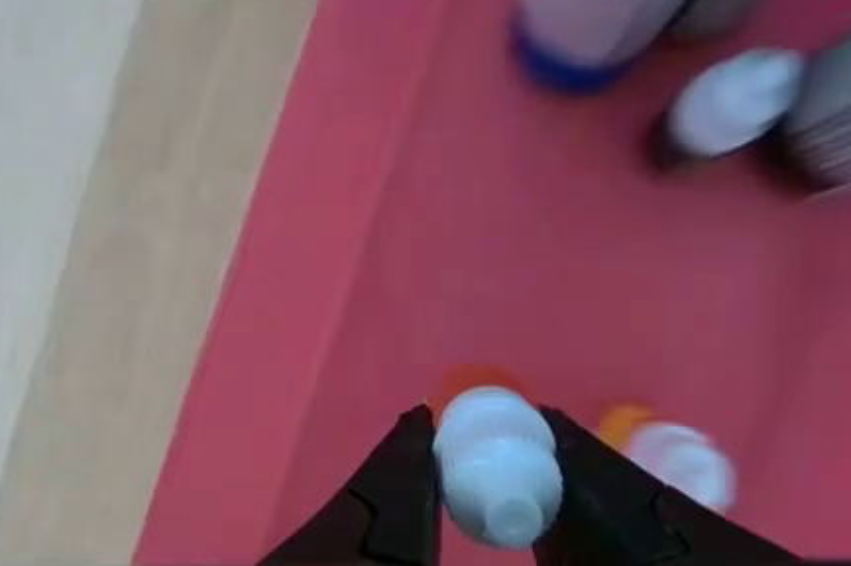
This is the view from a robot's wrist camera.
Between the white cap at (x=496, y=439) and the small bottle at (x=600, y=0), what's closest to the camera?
the white cap
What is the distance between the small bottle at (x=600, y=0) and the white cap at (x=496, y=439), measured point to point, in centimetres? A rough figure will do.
approximately 9 centimetres
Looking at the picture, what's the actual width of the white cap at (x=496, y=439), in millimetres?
approximately 14 millimetres
